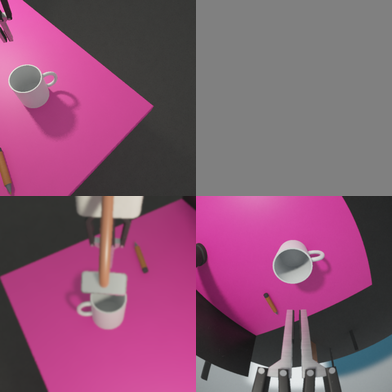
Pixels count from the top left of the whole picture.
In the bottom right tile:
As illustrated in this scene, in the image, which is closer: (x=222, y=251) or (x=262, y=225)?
(x=262, y=225)

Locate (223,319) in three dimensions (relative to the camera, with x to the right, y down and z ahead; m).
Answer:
(-0.386, 0.138, 0.469)

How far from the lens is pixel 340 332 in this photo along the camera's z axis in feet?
6.372

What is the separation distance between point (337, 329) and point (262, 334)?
5.054 ft

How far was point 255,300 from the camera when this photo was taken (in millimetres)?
401

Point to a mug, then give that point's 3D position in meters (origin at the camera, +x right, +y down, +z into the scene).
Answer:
[294,262], at (0.002, -0.094, 0.298)

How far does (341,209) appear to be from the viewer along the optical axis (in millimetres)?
193

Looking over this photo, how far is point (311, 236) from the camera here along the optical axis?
9.91 inches

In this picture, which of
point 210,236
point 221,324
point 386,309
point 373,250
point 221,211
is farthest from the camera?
point 386,309

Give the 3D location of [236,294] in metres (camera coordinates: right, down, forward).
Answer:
(-0.236, 0.003, 0.382)

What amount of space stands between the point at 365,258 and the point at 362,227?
84.7cm

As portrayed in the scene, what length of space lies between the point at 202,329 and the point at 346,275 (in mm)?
656

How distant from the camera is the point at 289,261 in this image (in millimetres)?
297

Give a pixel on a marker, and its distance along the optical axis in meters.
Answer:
[270, 303], 0.387 meters

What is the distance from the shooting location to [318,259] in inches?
8.41

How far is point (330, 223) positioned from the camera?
224 millimetres

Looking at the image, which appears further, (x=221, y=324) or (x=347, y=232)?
(x=221, y=324)

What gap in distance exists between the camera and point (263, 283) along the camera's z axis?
35.0 centimetres

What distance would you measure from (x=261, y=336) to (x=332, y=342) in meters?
1.714
